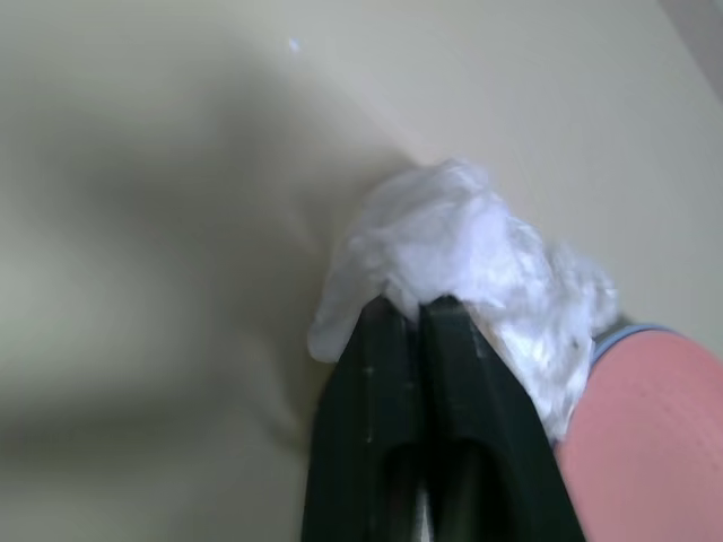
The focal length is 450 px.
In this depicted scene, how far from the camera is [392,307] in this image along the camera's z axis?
0.079m

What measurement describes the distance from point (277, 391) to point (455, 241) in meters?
0.057

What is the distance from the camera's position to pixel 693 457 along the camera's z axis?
21.7 cm

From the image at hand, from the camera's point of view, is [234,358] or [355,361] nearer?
[355,361]

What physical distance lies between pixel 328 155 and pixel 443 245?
6.4 cm

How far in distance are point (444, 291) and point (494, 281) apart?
2.4 centimetres

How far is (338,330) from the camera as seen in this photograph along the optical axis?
10.6 cm

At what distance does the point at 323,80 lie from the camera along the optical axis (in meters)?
0.150

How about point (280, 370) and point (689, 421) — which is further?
point (689, 421)

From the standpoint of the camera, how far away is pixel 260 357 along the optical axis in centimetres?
11.0

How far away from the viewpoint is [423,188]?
11.3 centimetres

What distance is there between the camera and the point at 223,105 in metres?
0.125

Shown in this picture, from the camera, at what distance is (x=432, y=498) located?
0.066m

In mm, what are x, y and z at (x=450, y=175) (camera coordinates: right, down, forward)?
(24, -24, 115)

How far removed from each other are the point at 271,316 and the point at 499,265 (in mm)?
58

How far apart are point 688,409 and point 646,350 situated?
0.166 ft

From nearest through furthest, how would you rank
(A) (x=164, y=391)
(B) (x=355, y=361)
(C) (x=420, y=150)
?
(B) (x=355, y=361) → (A) (x=164, y=391) → (C) (x=420, y=150)

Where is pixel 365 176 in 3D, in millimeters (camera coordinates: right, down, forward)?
(3, -31, 148)

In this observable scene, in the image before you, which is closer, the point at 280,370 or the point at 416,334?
the point at 416,334

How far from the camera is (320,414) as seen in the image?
0.064 m

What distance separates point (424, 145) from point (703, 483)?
8.52 inches

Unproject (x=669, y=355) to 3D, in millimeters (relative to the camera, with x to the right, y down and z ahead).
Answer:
(147, 40, 207)

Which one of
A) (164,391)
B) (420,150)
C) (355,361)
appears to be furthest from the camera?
(420,150)
